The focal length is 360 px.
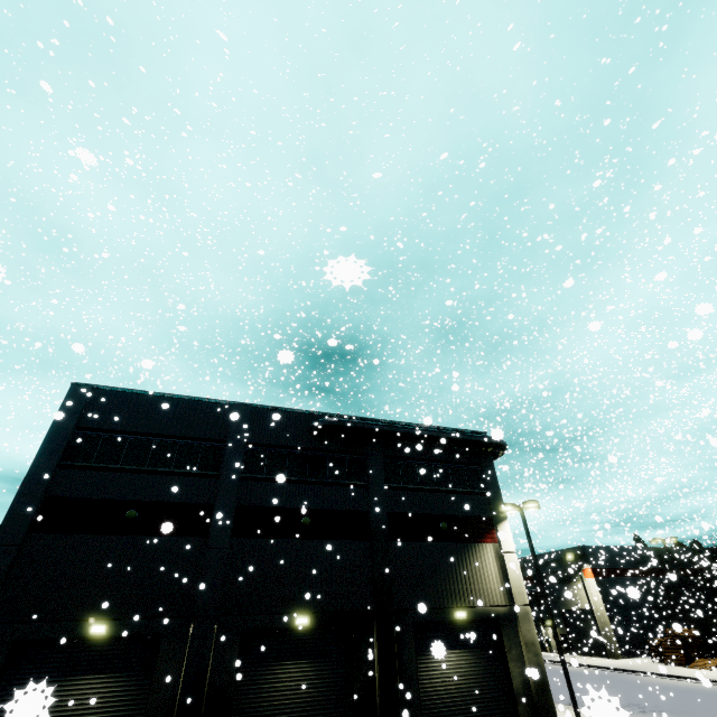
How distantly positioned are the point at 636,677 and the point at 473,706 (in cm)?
2516

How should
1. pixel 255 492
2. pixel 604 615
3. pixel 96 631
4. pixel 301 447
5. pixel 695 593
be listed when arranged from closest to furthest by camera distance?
pixel 96 631 → pixel 255 492 → pixel 301 447 → pixel 604 615 → pixel 695 593

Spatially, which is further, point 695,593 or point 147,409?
point 695,593

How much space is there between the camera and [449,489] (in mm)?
22062

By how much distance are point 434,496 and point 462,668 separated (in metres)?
7.87

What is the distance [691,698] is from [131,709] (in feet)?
107

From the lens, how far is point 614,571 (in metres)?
44.2

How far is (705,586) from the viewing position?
155ft

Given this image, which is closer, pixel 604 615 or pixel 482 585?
pixel 482 585

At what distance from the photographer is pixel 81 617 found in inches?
548

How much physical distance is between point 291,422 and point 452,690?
1499 cm

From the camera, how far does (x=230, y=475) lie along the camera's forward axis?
18.3 meters

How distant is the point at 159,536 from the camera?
1616 cm

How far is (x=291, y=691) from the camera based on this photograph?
1489 cm

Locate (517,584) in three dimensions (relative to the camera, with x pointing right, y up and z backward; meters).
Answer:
(8.78, -12.51, -19.86)

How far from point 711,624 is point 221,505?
51596 mm

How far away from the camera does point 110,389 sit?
19.0m

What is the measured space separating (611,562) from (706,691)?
71.5ft

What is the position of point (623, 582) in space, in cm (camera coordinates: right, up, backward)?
(3236, -2729, -4378)

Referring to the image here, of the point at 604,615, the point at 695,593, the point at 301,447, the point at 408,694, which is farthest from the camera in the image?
the point at 695,593

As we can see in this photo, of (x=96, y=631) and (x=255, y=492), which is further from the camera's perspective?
(x=255, y=492)

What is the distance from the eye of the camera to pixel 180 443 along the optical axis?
1875 centimetres

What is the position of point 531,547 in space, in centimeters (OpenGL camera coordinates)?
(991, -1081, -2053)
